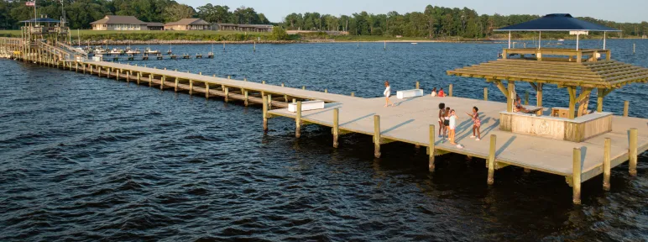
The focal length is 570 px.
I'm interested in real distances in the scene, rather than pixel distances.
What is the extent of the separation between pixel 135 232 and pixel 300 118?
13289 millimetres

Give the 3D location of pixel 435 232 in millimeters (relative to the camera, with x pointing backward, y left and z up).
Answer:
(-18812, -3685, -3685)

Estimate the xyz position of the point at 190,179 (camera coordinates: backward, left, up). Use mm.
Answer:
(-24609, 5802, -2528)

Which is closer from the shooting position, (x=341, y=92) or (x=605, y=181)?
(x=605, y=181)

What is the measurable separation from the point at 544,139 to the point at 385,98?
12994 millimetres

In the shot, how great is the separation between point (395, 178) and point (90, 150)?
638 inches

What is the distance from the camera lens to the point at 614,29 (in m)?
26.7

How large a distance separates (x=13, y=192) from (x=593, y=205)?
22.5 metres

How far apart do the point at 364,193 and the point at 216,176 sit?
685cm

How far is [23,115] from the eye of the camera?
4006 cm

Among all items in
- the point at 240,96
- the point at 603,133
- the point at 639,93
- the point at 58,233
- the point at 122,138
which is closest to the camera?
the point at 58,233

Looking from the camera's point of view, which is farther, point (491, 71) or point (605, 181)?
point (491, 71)

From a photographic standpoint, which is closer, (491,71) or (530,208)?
(530,208)

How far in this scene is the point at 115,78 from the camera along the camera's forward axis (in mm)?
63406

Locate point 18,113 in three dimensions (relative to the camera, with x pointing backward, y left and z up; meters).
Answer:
(-40.81, 21.99, 0.51)

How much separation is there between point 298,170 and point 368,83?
40.9 m

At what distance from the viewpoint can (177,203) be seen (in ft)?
70.7

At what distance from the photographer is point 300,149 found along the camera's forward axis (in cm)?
2992

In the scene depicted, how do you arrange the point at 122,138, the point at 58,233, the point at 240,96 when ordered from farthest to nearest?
the point at 240,96 → the point at 122,138 → the point at 58,233

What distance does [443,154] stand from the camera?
25797 millimetres

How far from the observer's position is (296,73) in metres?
79.4

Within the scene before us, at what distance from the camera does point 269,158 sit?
2819cm

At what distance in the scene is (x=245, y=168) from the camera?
86.5ft
